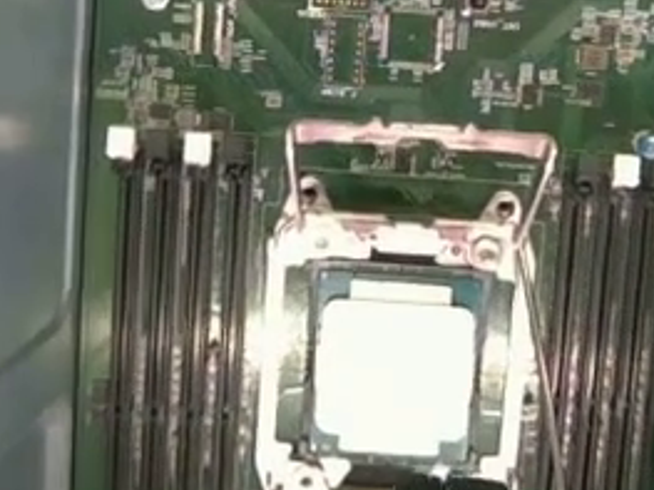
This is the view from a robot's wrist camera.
Seen from the camera, the cpu seen at (399, 366) lies at a depth of 28.5 centimeters.
The green motherboard seen at (419, 8) appears at a camera distance of 27.4 centimeters.
In this image, the depth of pixel (160, 50) is roughly 28.0 centimeters.
Looking through the camera, pixel (282, 130) is about 28.3 centimeters away.
In this image, the depth of pixel (284, 434) is roughly 29.6 centimeters.
